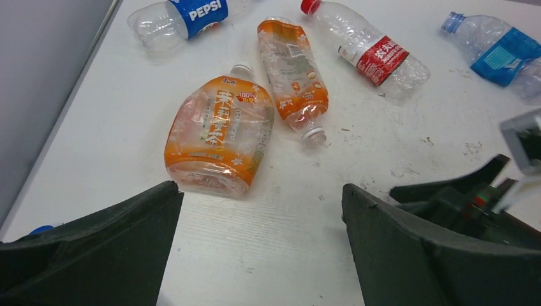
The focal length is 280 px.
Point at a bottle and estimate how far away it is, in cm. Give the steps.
Location: (393, 70)
Opposite edges: (348, 60), (375, 28)
Size in the image = √((375 - 348)² + (60 - 28)²) = 42 px
True size ≈ 6.2 cm
Distance from the camera = focal length × true size / size in the image = 280 × 6.2 / 42 = 41.3 cm
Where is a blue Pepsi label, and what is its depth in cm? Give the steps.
Location: (498, 65)
Opposite edges: (494, 43), (519, 70)
Size in the image = √((519 - 494)² + (70 - 43)²) = 37 px
True size ≈ 5.9 cm
Distance from the camera = focal length × true size / size in the image = 280 × 5.9 / 37 = 44.6 cm
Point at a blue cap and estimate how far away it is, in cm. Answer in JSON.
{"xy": [455, 18], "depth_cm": 46.2}
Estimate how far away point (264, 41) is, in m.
0.404
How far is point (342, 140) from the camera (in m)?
0.395
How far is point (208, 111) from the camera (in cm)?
34.4
